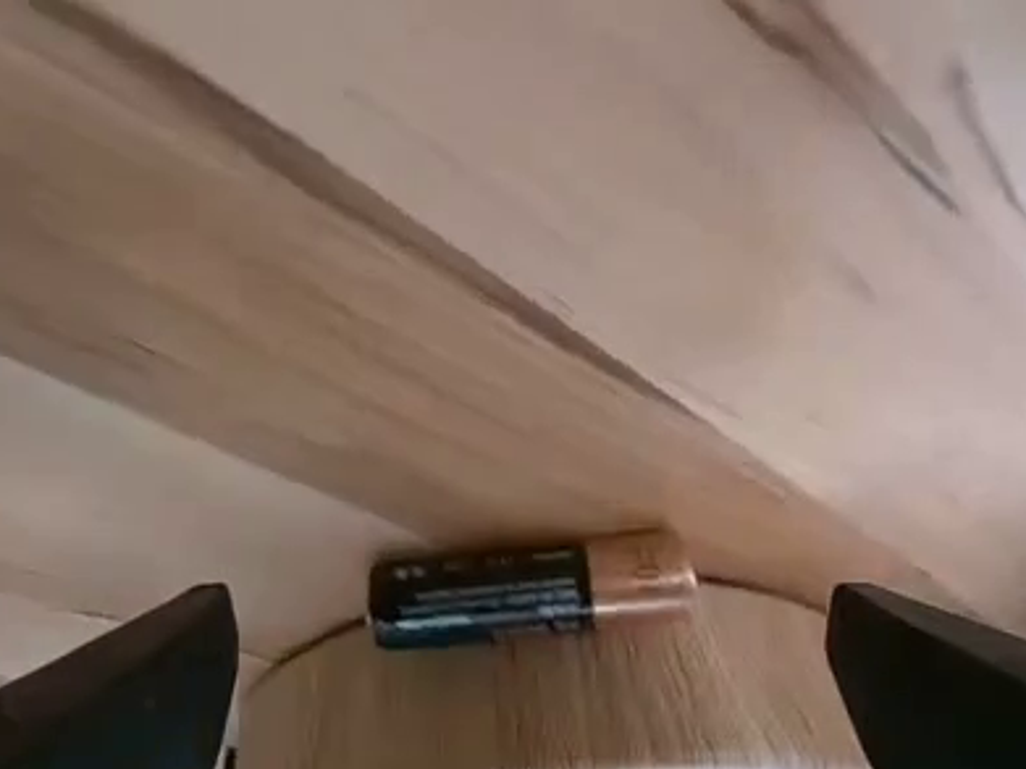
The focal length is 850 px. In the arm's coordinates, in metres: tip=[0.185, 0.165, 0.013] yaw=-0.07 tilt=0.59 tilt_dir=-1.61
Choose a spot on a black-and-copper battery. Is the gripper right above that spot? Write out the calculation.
Black-and-copper battery: pixel (549, 589)
Where the gripper would land: (537, 470)
Error right in the picture: about 0.002 m
Error up in the picture: about -0.020 m
Picture right, in the arm's axes = (cos(yaw), sin(yaw)) = (cos(-0.07), sin(-0.07)) = (0.998, -0.070)
Picture up, in the arm's axes = (-sin(yaw), cos(yaw)) = (0.070, 0.998)
Move = error right * picture right + error up * picture up = 0.002 * (0.998, -0.070) + (-0.020) * (0.070, 0.998) = (0.001, -0.020) m
Goal = tip + move = (0.185, 0.165) + (0.001, -0.020) = (0.186, 0.145) m
Length of the move = sqrt(0.001^2 + (-0.020)^2) = 0.02002 m
Lined up (within 0.02 m)? 0.02002 >= 0.02, so no
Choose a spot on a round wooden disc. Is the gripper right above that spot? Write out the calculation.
Round wooden disc: pixel (638, 749)
Where the gripper would land: (537, 470)
Error right in the picture: about 0.017 m
Error up in the picture: about -0.036 m
Picture right, in the arm's axes = (cos(yaw), sin(yaw)) = (cos(-0.07), sin(-0.07)) = (0.998, -0.070)
Picture up, in the arm's axes = (-sin(yaw), cos(yaw)) = (0.070, 0.998)
Move = error right * picture right + error up * picture up = 0.017 * (0.998, -0.070) + (-0.036) * (0.070, 0.998) = (0.014, -0.037) m
Goal = tip + move = (0.185, 0.165) + (0.014, -0.037) = (0.199, 0.128) m
Length of the move = sqrt(0.014^2 + (-0.037)^2) = 0.040 m
Lined up (within 0.02 m)? 0.040 >= 0.02, so no
